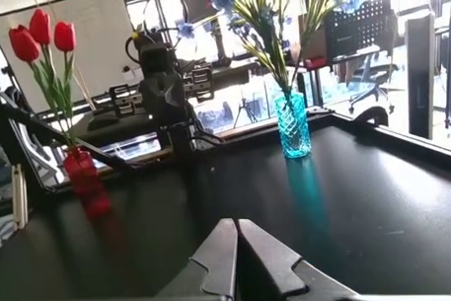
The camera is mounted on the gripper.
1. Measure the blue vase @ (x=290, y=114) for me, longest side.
approx. 112 mm
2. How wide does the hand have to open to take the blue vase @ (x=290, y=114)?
approx. 55 mm
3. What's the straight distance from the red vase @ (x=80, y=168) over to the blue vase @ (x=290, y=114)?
approx. 404 mm
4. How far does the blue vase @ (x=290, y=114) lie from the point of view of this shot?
approx. 599 mm
